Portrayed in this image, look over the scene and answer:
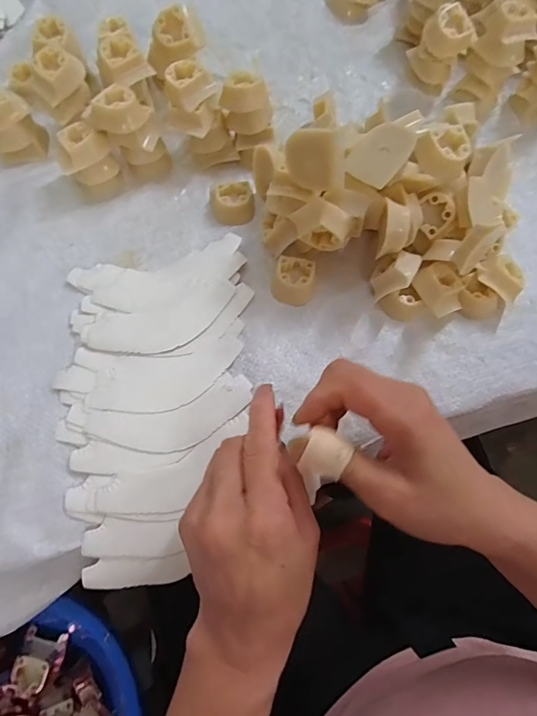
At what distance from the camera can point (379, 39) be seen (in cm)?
48.4

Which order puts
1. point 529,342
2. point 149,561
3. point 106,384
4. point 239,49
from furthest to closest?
1. point 239,49
2. point 529,342
3. point 106,384
4. point 149,561

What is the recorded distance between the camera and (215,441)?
0.310 metres

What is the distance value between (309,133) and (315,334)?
14.6cm

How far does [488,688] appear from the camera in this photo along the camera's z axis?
10.50 inches

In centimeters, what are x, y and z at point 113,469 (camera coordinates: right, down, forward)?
(-10.8, 7.7, 30.1)

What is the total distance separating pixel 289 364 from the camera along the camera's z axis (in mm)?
343

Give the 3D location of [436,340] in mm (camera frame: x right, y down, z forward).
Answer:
(138, -14, 356)

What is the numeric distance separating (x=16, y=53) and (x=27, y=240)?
21.8cm

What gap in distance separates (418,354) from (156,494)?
8.95 inches

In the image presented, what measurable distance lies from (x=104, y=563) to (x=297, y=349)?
204 mm

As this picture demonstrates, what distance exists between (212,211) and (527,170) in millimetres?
309

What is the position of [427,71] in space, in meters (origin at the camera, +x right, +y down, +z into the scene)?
(0.163, -0.294, 0.446)

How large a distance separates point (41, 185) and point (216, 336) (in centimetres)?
22.1

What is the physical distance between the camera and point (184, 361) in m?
0.332

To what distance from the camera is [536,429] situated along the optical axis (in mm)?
1062

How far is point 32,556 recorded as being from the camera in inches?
11.21

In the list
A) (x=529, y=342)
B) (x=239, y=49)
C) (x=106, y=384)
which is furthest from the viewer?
(x=239, y=49)

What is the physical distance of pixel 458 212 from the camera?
341 mm

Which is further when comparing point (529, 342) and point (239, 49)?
point (239, 49)

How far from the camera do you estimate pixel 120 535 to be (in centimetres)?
29.4

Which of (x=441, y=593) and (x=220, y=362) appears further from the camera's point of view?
(x=441, y=593)

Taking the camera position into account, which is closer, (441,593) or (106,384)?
(106,384)
